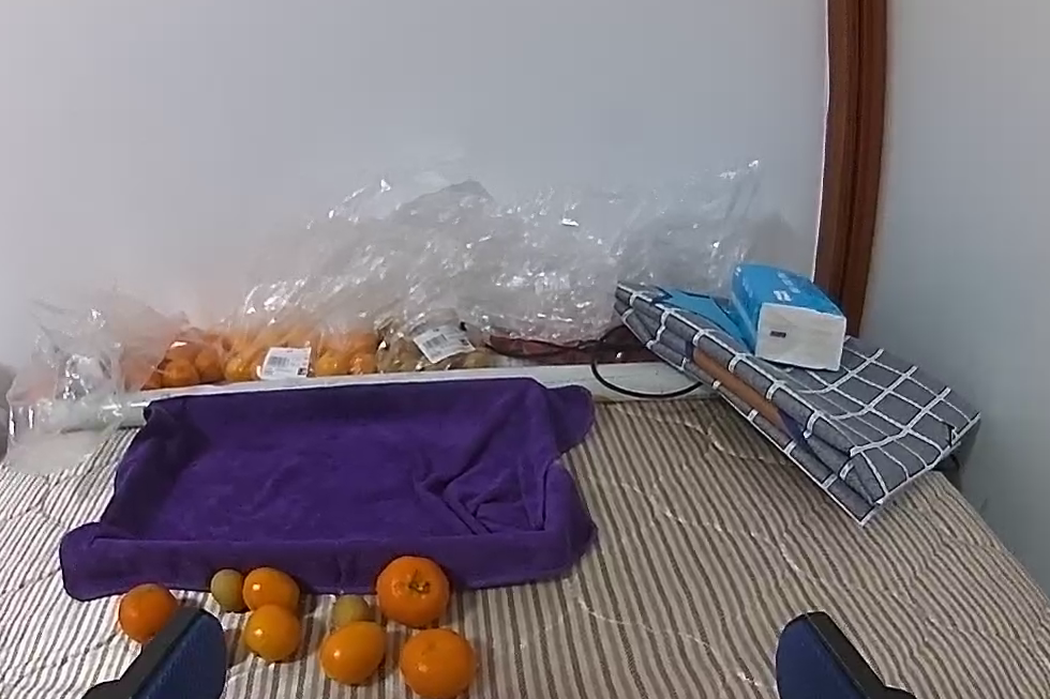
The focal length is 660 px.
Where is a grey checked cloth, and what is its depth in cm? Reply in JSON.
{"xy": [830, 425], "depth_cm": 44.9}
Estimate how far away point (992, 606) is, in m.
0.354
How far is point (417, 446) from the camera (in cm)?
53.8
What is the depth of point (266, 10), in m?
0.552
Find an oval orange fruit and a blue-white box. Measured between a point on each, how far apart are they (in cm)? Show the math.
Oval orange fruit: pixel (437, 662), depth ≈ 33.0 cm
Blue-white box: pixel (789, 319), depth ≈ 55.4 cm
Gap across the image ≈ 36.8 cm
Depth gap = 55.4 - 33.0 = 22.4 cm
Straight-line distance = √(gap across the image² + depth gap²) = √(36.8² + 22.4²) = 43.1 cm
